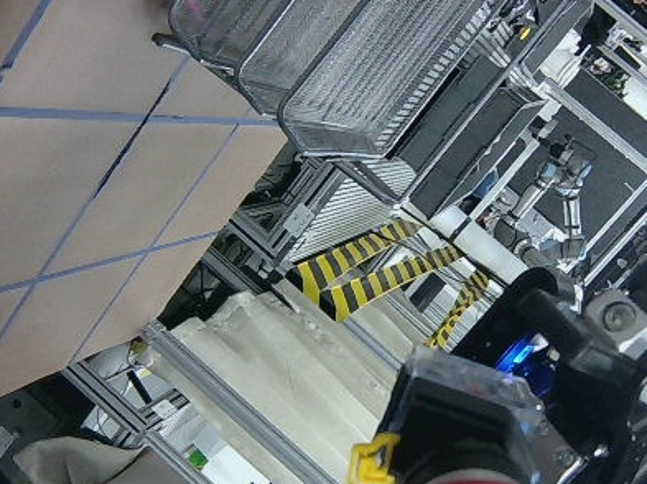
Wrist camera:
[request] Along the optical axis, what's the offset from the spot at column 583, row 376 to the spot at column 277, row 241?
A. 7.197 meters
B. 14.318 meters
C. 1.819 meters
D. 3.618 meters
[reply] C
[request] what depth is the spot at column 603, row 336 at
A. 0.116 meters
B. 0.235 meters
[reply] B
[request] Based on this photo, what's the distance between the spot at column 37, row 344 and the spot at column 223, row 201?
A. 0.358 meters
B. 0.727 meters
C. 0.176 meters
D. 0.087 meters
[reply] A
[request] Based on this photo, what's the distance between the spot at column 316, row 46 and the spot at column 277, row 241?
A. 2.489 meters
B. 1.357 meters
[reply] B
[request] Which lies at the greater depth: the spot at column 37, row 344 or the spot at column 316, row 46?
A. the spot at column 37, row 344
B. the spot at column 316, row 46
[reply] A
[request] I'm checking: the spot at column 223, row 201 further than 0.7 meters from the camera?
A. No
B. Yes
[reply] B
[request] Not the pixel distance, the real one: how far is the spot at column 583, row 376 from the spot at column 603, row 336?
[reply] 0.015 meters
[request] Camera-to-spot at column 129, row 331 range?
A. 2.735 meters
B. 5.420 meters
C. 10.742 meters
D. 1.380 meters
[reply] D
